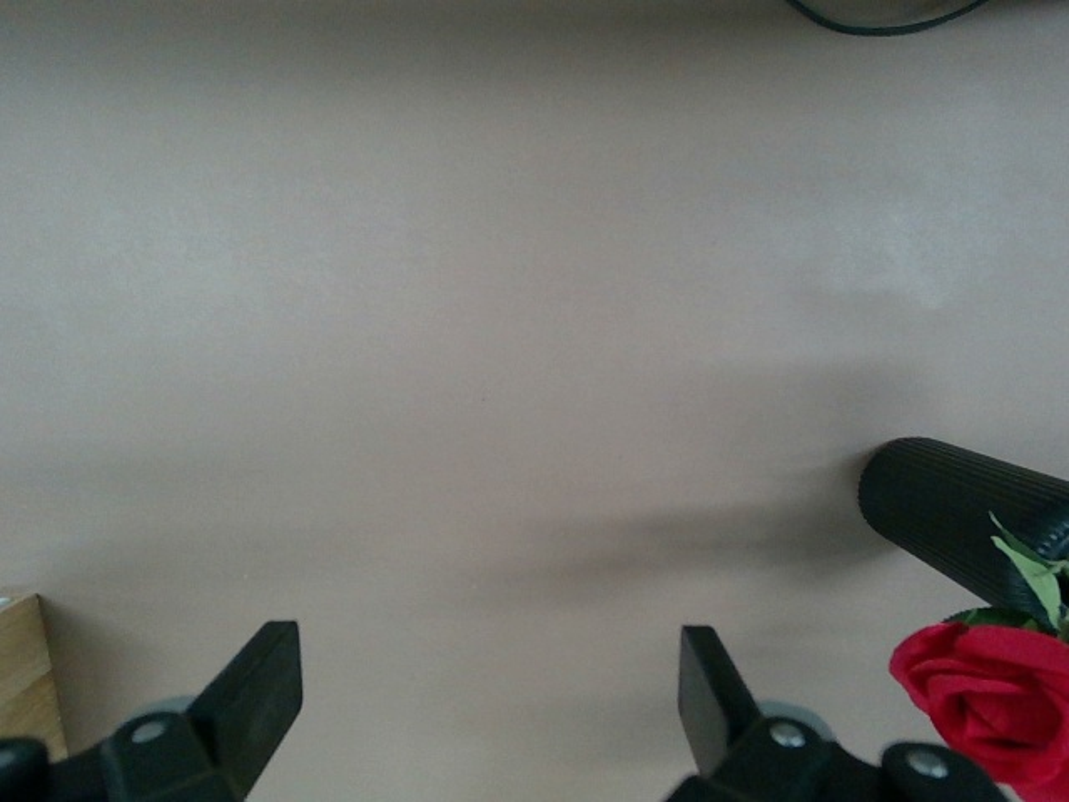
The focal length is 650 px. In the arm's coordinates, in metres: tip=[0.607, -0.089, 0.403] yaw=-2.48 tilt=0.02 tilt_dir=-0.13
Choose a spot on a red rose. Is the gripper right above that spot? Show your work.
Red rose: pixel (989, 685)
Going straight down, the gripper lands at: (530, 426)
Gap right in the picture ≈ 0.168 m
Gap up in the picture ≈ -0.047 m
Picture right, in the arm's axes = (cos(yaw), sin(yaw)) = (cos(-2.48), sin(-2.48)) = (-0.789, -0.614)
Picture up, in the arm's axes = (-sin(yaw), cos(yaw)) = (0.614, -0.789)
Move = gap right × picture right + gap up × picture up = 0.168 × (-0.789, -0.614) + (-0.047) × (0.614, -0.789) = (-0.161, -0.066) m
Goal = tip + move = (0.607, -0.089) + (-0.161, -0.066) = (0.446, -0.155) m
Distance to move = √((-0.161)² + (-0.066)²) = 0.174 m
Lined up (within 0.02 m)? 0.174 ≥ 0.02, so no
